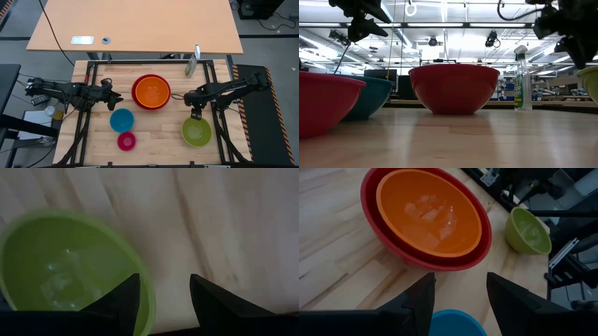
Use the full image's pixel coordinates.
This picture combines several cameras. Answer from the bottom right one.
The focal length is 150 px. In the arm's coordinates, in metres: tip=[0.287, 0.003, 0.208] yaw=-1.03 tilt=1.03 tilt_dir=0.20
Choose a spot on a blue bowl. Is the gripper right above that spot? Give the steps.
Blue bowl: at (456, 324)
Spot straight below the gripper: (395, 324)
Gap right in the image ≈ 0.097 m
Gap up in the image ≈ 0.001 m
Image right, in the arm's axes = (cos(yaw), sin(yaw)) = (cos(-1.03), sin(-1.03)) = (0.515, -0.857)
Image up, in the arm's axes = (-sin(yaw), cos(yaw)) = (0.857, 0.515)
Move = gap right × image right + gap up × image up = 0.097 × (0.515, -0.857) + 0.001 × (0.857, 0.515) = (0.051, -0.083) m
Target = tip + move = (0.287, 0.003) + (0.051, -0.083) = (0.338, -0.080) m
Length of the move = √(0.051² + (-0.083)²) = 0.097 m
Lined up (within 0.02 m)? 0.097 ≥ 0.02, so no
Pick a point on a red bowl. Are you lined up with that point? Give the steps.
Red bowl: at (374, 219)
Spot straight below the gripper: (395, 324)
Gap right in the image ≈ -0.080 m
Gap up in the image ≈ 0.127 m
Image right, in the arm's axes = (cos(yaw), sin(yaw)) = (cos(-1.03), sin(-1.03)) = (0.515, -0.857)
Image up, in the arm's axes = (-sin(yaw), cos(yaw)) = (0.857, 0.515)
Move = gap right × image right + gap up × image up = -0.080 × (0.515, -0.857) + 0.127 × (0.857, 0.515) = (0.068, 0.134) m
Target = tip + move = (0.287, 0.003) + (0.068, 0.134) = (0.355, 0.137) m
Length of the move = √(0.068² + 0.134²) = 0.150 m
Lined up (within 0.02 m)? 0.150 ≥ 0.02, so no
